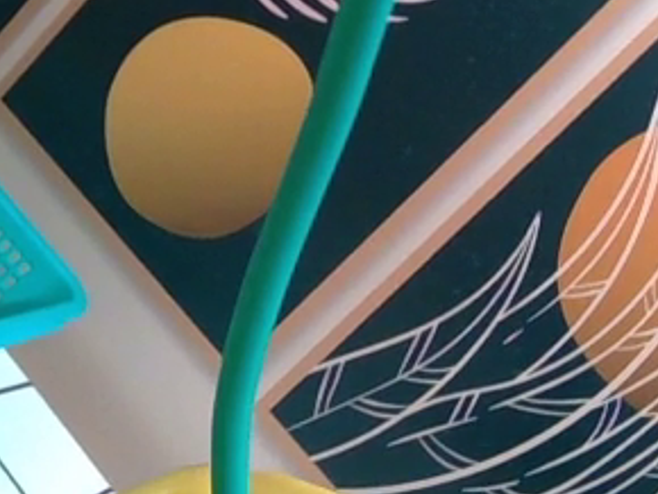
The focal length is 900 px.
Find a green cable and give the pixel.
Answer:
(341, 91)

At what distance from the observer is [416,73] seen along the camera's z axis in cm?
66.6

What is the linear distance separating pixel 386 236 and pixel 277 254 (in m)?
0.607

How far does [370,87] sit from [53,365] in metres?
0.342

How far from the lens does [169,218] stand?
0.711 metres

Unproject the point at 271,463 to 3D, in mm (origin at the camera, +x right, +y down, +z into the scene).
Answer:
(-45, 163, 690)

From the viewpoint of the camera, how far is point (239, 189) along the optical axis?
0.698 meters

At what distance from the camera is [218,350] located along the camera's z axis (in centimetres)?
70.1

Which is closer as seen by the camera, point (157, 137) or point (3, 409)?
point (3, 409)

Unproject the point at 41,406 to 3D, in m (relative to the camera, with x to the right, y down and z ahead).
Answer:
(-0.214, 0.119, 0.657)

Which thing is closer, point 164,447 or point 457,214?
point 457,214

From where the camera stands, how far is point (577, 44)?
0.640 m

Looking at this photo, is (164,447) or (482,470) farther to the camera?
(164,447)

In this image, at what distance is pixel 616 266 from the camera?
25.05 inches

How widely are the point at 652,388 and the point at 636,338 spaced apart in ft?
0.111

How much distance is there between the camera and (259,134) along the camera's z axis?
0.694 m

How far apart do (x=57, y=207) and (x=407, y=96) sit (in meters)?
0.301

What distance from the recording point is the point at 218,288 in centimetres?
70.1
